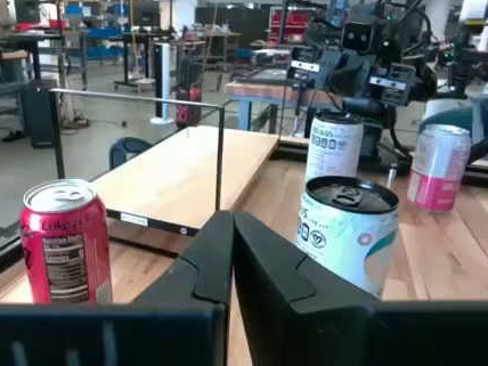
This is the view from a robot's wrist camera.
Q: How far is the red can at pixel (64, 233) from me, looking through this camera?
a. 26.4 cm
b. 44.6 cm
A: a
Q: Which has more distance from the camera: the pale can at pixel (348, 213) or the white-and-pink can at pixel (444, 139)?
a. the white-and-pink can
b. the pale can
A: a
